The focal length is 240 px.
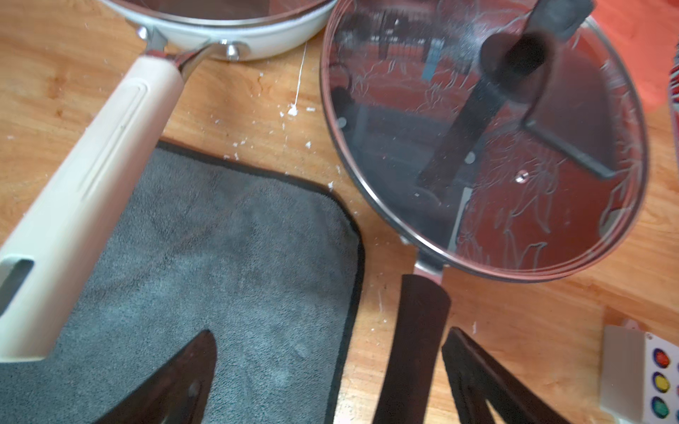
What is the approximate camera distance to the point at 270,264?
0.775 feet

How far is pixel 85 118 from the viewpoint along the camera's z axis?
0.248 metres

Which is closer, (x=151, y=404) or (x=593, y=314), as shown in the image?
(x=151, y=404)

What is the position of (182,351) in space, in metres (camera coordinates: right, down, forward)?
(-0.050, 0.045, 0.080)

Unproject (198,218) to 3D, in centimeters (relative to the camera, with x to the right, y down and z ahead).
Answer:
(-13.3, 1.1, 23.7)

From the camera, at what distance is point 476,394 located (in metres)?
0.082

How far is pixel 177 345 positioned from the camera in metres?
0.209

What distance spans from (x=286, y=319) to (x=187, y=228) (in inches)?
5.03

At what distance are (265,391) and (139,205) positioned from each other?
201mm

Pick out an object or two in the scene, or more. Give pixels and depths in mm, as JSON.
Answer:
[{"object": "white pan", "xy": [279, 40], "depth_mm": 228}]

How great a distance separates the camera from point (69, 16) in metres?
0.274

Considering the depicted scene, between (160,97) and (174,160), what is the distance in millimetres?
103

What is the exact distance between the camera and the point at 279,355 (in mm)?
217

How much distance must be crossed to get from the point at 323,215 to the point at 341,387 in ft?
0.498

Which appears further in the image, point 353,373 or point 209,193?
point 209,193

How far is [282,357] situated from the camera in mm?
217

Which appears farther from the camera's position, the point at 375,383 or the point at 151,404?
the point at 375,383

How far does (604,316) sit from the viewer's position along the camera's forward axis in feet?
0.891
